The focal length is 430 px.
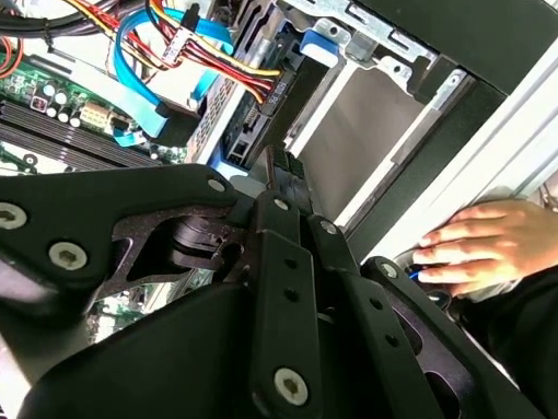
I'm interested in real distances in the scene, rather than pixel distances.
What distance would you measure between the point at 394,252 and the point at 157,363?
46.5 cm

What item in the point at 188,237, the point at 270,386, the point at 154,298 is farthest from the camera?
the point at 154,298

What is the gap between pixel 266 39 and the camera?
0.643 feet

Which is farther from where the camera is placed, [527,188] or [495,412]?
[527,188]

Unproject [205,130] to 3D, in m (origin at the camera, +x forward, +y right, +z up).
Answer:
(0.249, -0.043, 0.046)

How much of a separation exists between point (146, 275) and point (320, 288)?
0.044 meters

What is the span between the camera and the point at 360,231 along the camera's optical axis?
23.8 cm

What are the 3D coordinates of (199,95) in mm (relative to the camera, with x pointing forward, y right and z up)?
(279, -52, 74)

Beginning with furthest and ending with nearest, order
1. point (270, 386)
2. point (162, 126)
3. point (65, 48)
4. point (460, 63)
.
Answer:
1. point (65, 48)
2. point (460, 63)
3. point (162, 126)
4. point (270, 386)

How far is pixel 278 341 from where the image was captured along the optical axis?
72 millimetres

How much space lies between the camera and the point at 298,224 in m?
0.126

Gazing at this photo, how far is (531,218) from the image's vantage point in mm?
467

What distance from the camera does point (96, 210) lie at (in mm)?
81

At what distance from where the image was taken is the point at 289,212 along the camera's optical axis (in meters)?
0.128

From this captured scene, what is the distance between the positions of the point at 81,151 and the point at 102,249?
311mm

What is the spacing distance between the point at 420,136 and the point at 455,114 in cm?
1.8

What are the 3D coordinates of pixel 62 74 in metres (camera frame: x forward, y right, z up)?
(0.320, -0.166, 0.104)

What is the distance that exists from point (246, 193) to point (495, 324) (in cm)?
85.7

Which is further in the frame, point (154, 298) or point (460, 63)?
point (154, 298)

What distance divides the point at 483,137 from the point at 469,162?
3.1cm

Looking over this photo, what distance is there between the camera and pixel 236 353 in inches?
2.93

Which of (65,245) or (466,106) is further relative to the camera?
(466,106)

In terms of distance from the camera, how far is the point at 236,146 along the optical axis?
0.220m
